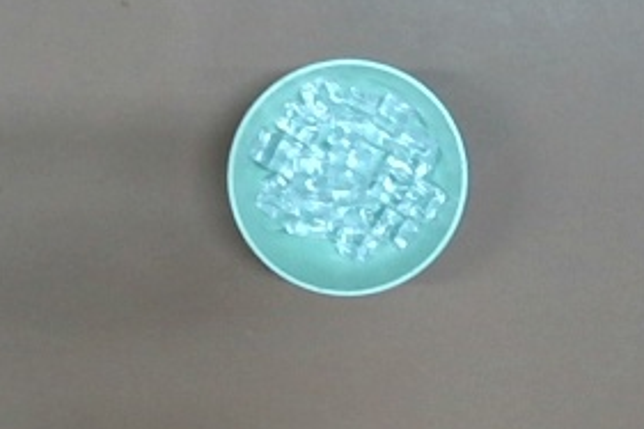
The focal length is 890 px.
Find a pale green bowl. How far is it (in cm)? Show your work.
Pixel: (303, 262)
Edge pixels: (228, 177), (466, 177)
Size in the image = 466 - 228 = 238 px
True size ≈ 13.4 cm
Distance from the camera = focal length * true size / size in the image = 890 * 13.4 / 238 = 50.1 cm
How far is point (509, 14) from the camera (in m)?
0.524
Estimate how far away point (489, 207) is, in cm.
54.8
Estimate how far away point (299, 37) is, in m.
0.530
